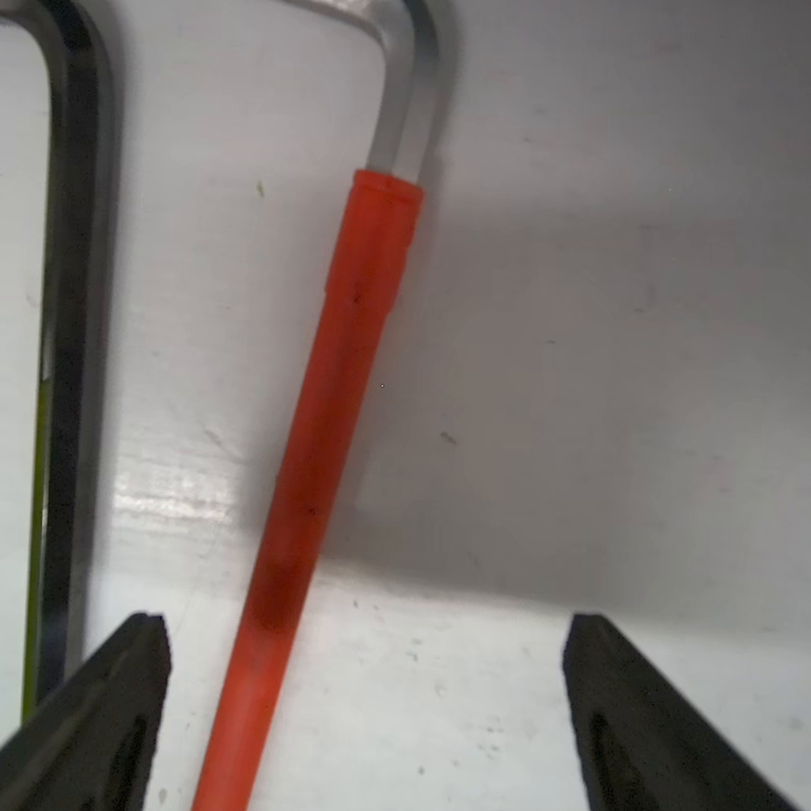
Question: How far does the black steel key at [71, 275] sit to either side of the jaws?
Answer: Left 5.8 cm.

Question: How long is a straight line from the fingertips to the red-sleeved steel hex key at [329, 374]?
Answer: 4.6 cm.

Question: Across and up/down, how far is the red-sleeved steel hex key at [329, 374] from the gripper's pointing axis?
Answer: Left 0.5 cm, up 3.4 cm.

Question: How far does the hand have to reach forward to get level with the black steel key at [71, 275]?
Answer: 4.1 cm.

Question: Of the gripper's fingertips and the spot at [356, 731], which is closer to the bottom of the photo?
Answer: The spot at [356, 731].

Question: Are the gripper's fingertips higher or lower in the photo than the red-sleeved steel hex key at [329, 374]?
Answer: Lower.

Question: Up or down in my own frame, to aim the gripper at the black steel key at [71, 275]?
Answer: Up.

